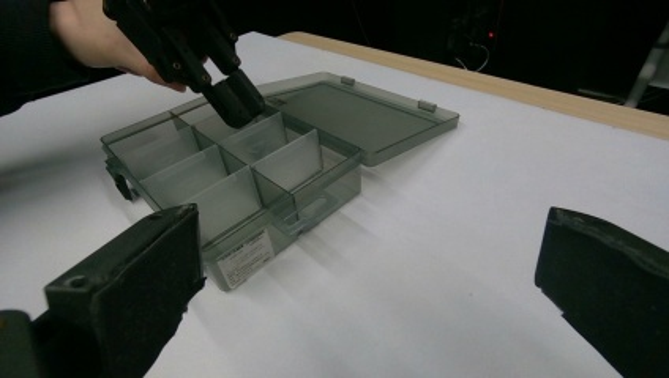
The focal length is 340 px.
How far does the camera sit from the spot at pixel (267, 344) (centimetres)? A rough figure will do. Number only.
19

Estimate the true distance between the spot at pixel (568, 123) and the spot at pixel (617, 348). (Unit: centimetres) A rough figure will do. Number only.
32

i need the depth for the spot at pixel (617, 348)
(Unit: centimetres) A rough figure will do. Number only.
7

How far from the spot at pixel (267, 344) is the spot at pixel (549, 363) (centimetres)? A rough figure will do. Number only.
14

Estimate the extra distance from the camera to the spot at pixel (568, 123) compared with the spot at pixel (549, 363). (Unit: centimetres) A rough figure will do. Number only.
16

Find the difference in distance from the camera, the spot at pixel (183, 134) versus the spot at pixel (608, 340). (Unit: centimetres) A rough figure will do. Number only.
23

What's the distance from my viewpoint to the spot at pixel (507, 293) (centimetres)? A rough figure will do. Number only.
19

Between the spot at pixel (608, 340) and the spot at pixel (183, 134), what's the distance (centimetres)? A rough figure will do. Number only.
31

